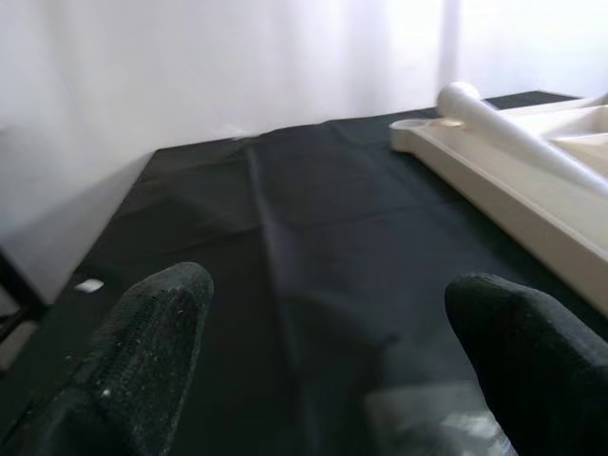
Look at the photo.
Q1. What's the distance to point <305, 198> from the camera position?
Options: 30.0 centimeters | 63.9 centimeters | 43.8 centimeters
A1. 43.8 centimeters

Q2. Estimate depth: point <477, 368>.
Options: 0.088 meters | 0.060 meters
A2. 0.088 meters

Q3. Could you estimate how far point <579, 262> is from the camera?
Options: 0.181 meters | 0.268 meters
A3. 0.268 meters

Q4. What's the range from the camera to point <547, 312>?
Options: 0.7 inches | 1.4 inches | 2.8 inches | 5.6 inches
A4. 2.8 inches

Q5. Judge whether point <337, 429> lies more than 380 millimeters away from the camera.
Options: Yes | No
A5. No

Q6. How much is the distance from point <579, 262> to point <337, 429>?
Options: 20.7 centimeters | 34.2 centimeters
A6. 20.7 centimeters

